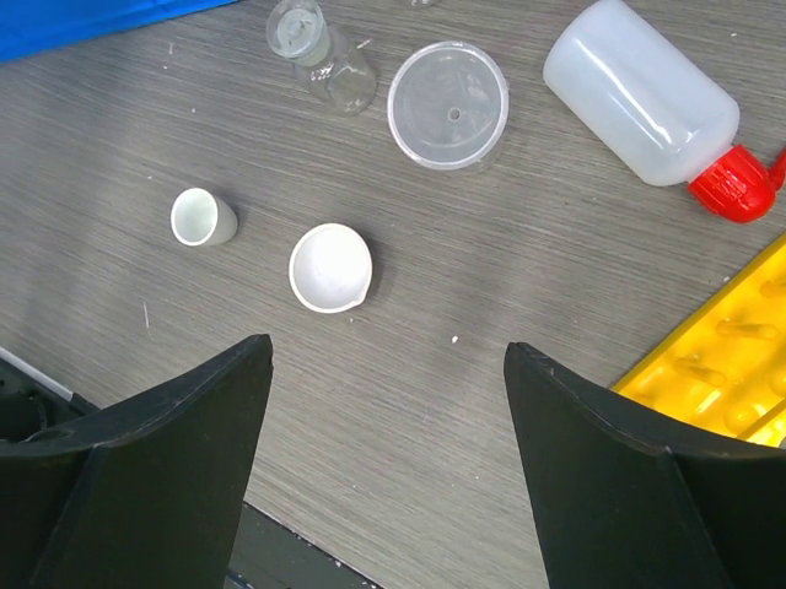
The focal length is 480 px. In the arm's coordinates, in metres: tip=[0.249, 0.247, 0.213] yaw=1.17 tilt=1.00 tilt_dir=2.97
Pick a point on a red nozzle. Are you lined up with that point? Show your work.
Red nozzle: pixel (738, 189)
Where the gripper would land if lowered straight down: (483, 344)
Offset right in the image ≈ 0.144 m
Offset up in the image ≈ 0.085 m
Image right, in the arm's axes = (cos(yaw), sin(yaw)) = (cos(1.17), sin(1.17)) = (0.390, 0.921)
Image up, in the arm's axes = (-sin(yaw), cos(yaw)) = (-0.921, 0.390)
Move = offset right · image right + offset up · image up = 0.144 · (0.390, 0.921) + 0.085 · (-0.921, 0.390) = (-0.022, 0.166) m
New position = tip + move = (0.249, 0.247) + (-0.022, 0.166) = (0.227, 0.413) m
Distance to move = √((-0.022)² + 0.166²) = 0.167 m
Lined up (within 0.02 m)? 0.167 ≥ 0.02, so no
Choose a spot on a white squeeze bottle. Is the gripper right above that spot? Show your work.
White squeeze bottle: pixel (653, 107)
Where the gripper would land if lowered straight down: (483, 344)
Offset right in the image ≈ 0.103 m
Offset up in the image ≈ 0.132 m
Image right, in the arm's axes = (cos(yaw), sin(yaw)) = (cos(1.17), sin(1.17)) = (0.390, 0.921)
Image up, in the arm's axes = (-sin(yaw), cos(yaw)) = (-0.921, 0.390)
Move = offset right · image right + offset up · image up = 0.103 · (0.390, 0.921) + 0.132 · (-0.921, 0.390) = (-0.081, 0.146) m
New position = tip + move = (0.249, 0.247) + (-0.081, 0.146) = (0.168, 0.393) m
Distance to move = √((-0.081)² + 0.146²) = 0.167 m
Lined up (within 0.02 m)? 0.167 ≥ 0.02, so no
